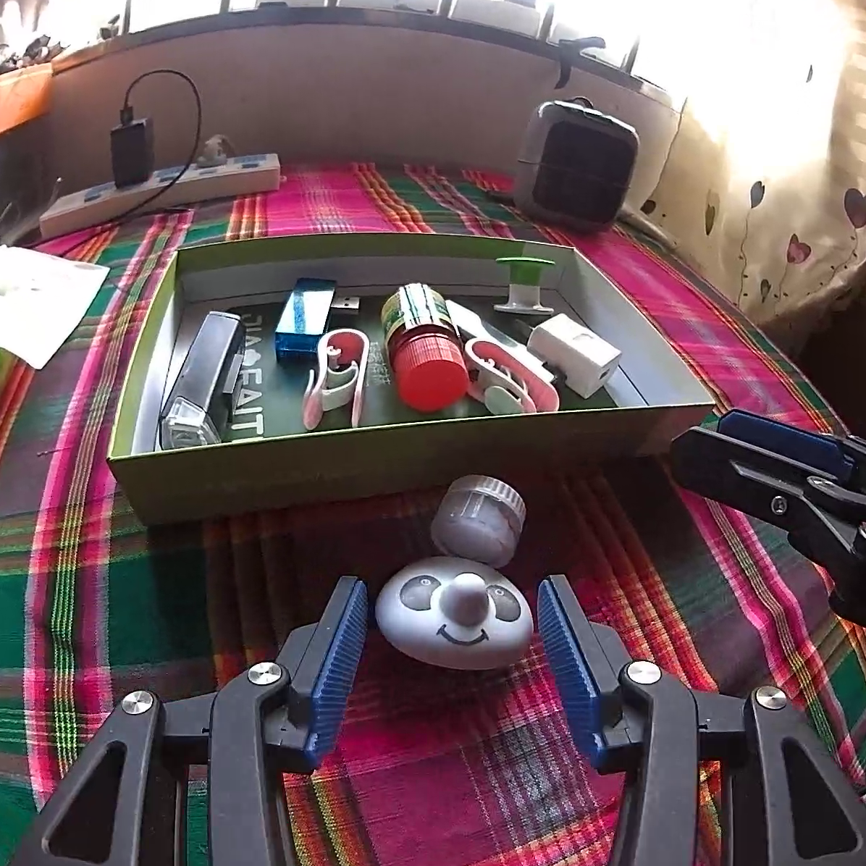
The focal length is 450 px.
Prompt: To bring the red-capped bottle at <426, 347> toward the white charger, should the gripper drag it rightward in the image?
Response: Yes.

Prompt: If the image is cropped to the columns between its right edge and the black lighter's center, is the red-capped bottle at <426, 347>'s center inside the crop?
Response: Yes.

Prompt: If this image were mirrored left-to-right, would the white charger then be to the left or right of the blue USB tester?
Response: Left.

Prompt: Turning the image 90 degrees counterclockwise, in which half would the black lighter land, top or bottom?
Response: Bottom.

Prompt: If a fog effect that thickens with distance were added to this image, which of the green-topped spool or the black lighter would look more washed out?
Response: The green-topped spool.

